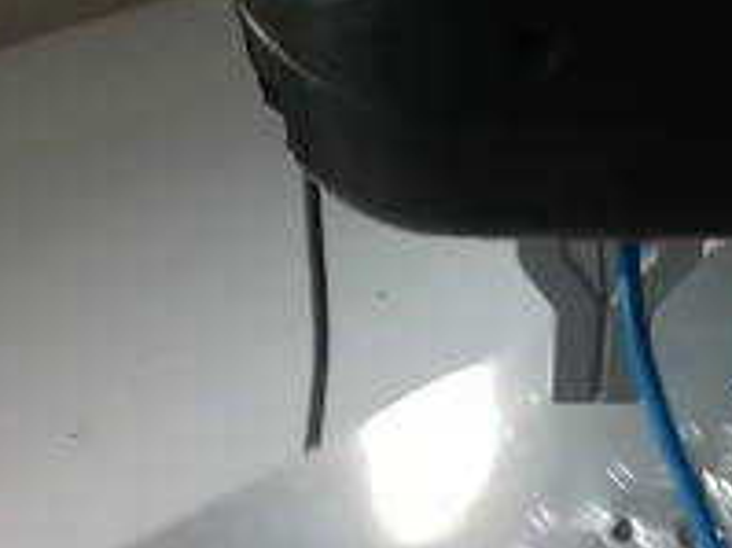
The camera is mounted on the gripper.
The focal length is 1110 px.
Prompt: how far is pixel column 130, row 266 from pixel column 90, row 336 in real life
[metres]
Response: 0.15 m.

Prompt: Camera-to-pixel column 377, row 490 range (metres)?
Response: 0.24 m.

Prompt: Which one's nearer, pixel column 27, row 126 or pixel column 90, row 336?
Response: Pixel column 90, row 336.

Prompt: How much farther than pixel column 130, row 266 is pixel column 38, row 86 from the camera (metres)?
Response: 0.54 m.

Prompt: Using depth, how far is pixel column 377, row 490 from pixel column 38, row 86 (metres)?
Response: 2.03 m.

